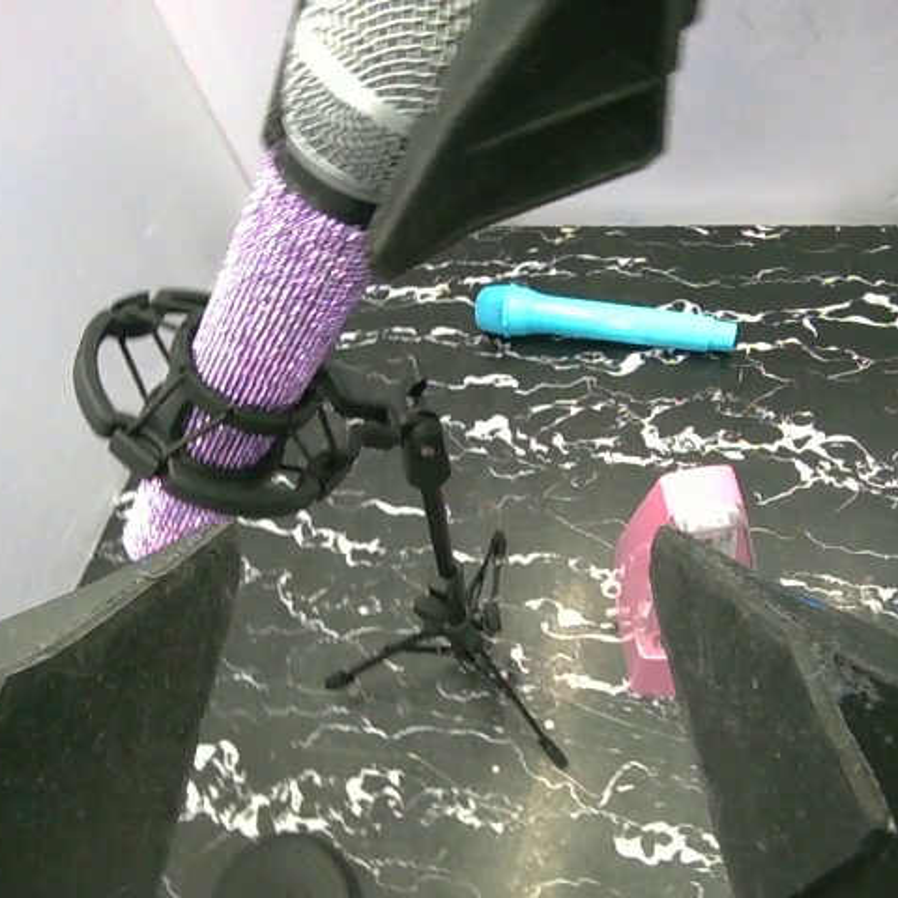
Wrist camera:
(1) From the tips of the fingers, how far is it to the pink metronome at column 696, row 500? Reply in plain English.
Solution: About 26.1 cm from the pink metronome at column 696, row 500.
(2) The tripod stand at column 455, row 616: still ahead of the fingertips after they advance 22 cm in the direction they face? Write 1 for yes and 0 for no.
Solution: 0
(3) how much to nudge the hand left or right for the tripod stand at column 455, row 616
Reply in plain English.
Solution: My estimate is 0.4 cm to the right.
